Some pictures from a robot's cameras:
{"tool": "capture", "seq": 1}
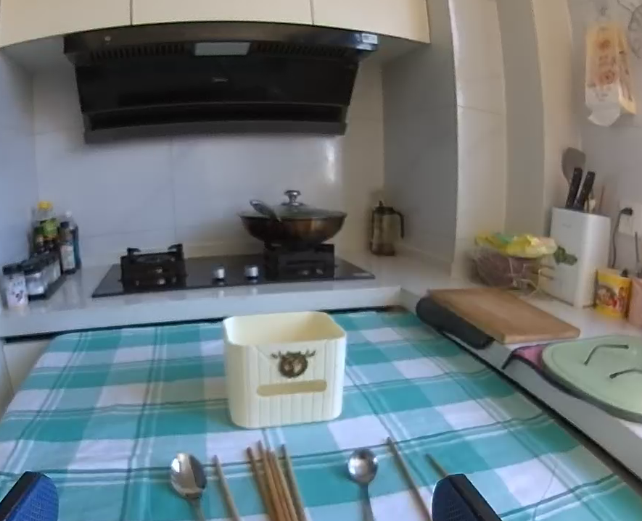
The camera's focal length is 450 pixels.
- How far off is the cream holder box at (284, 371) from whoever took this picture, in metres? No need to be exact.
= 0.6
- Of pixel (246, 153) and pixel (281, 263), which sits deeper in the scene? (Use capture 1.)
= pixel (246, 153)
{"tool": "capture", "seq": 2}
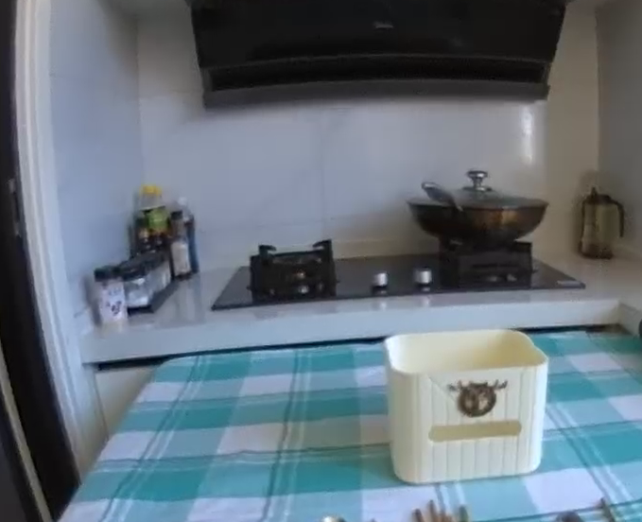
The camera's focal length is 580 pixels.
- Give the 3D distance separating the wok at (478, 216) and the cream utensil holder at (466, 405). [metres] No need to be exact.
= 0.7
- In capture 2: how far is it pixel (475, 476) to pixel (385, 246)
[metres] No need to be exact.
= 1.1
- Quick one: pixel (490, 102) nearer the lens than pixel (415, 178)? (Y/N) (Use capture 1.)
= Y
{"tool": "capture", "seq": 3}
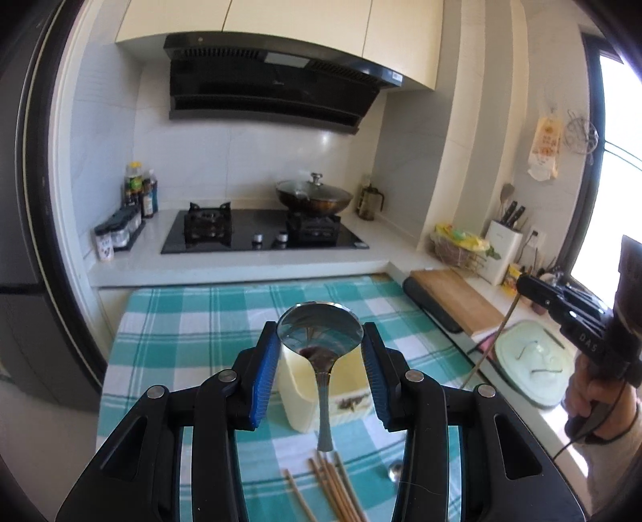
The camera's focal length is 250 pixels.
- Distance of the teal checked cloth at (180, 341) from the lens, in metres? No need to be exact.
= 0.5
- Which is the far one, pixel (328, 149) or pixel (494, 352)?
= pixel (328, 149)
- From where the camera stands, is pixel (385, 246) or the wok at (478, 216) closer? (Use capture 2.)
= wok at (478, 216)
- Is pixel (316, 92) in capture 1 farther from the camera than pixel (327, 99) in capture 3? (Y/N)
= Y
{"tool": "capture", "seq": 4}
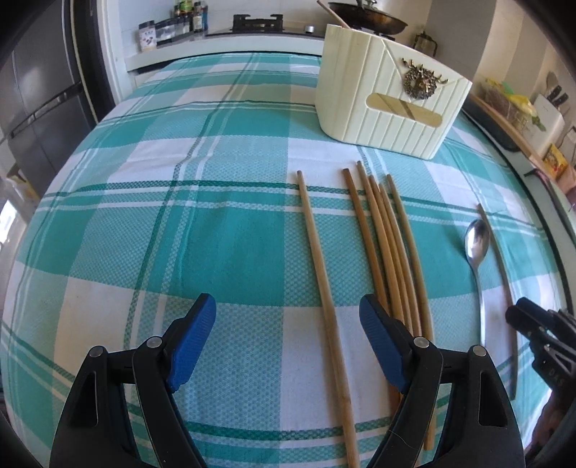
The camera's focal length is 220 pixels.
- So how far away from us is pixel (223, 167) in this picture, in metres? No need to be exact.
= 0.2
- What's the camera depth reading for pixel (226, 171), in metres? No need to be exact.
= 0.2
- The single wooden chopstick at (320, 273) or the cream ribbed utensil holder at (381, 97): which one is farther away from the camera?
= cream ribbed utensil holder
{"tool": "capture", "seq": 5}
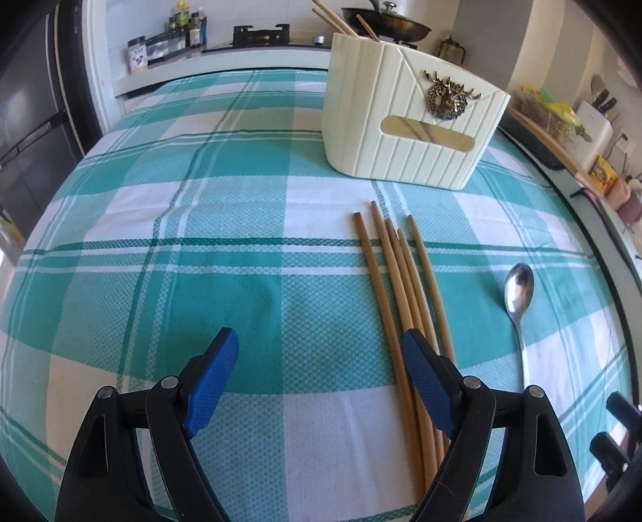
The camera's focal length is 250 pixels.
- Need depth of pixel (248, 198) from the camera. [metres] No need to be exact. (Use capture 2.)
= 1.6
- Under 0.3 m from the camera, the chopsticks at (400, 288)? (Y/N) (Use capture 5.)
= Y
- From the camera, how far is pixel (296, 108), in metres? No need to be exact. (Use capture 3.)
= 0.9
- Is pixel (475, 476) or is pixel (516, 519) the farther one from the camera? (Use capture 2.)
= pixel (475, 476)
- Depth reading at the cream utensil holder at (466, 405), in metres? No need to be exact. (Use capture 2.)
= 0.5
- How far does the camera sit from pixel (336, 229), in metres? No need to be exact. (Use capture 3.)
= 1.0
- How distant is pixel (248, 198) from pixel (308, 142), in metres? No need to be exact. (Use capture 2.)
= 0.2
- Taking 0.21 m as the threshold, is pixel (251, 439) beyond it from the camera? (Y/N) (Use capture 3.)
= Y
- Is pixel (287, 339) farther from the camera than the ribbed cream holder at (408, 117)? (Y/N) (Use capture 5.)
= N
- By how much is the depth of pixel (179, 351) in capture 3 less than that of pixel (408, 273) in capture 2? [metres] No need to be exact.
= 0.8
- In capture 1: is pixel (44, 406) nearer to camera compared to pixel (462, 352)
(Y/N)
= Y
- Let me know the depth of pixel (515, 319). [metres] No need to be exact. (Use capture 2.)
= 1.0
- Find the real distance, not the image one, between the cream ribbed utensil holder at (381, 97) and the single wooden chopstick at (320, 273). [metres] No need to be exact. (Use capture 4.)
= 0.2
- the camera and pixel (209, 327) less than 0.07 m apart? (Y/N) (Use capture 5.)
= N
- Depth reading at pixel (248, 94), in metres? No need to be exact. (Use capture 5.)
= 0.3
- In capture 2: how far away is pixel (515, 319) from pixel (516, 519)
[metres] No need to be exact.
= 0.6
